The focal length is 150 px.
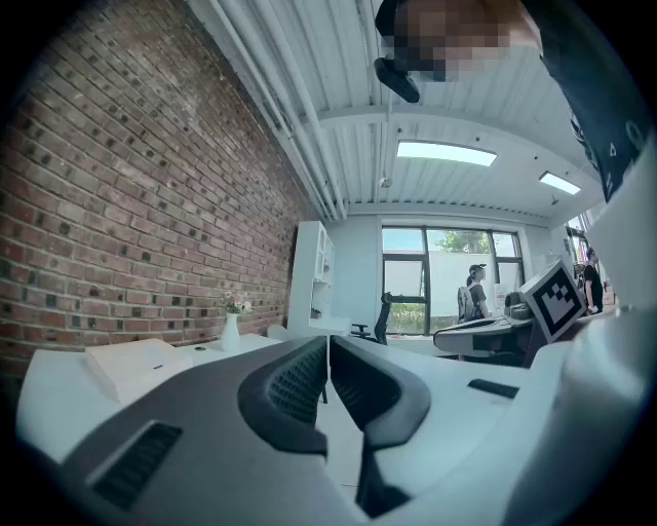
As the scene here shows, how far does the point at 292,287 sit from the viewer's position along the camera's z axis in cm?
171.0

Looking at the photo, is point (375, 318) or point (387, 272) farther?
point (387, 272)

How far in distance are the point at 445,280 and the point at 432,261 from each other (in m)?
0.484

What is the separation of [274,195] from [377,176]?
1731 millimetres

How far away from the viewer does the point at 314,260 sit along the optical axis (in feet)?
5.641

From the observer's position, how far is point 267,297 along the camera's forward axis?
4.560 feet

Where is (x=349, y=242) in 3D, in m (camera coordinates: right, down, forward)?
(0.435, -0.352, 3.059)

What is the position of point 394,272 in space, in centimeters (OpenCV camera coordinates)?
(137.2, 24.9, 303.1)

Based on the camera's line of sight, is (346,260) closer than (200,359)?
No

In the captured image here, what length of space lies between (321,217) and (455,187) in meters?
2.596

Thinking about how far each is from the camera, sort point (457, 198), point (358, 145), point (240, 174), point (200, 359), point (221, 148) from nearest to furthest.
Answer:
point (200, 359) → point (221, 148) → point (240, 174) → point (358, 145) → point (457, 198)

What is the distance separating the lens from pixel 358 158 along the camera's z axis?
2027mm

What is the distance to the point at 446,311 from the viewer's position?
2617mm

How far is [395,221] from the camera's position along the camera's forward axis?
305.9 centimetres

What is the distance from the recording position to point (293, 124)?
1186mm

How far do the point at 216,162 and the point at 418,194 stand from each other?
3.070 metres

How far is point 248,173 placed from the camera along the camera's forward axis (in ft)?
3.481
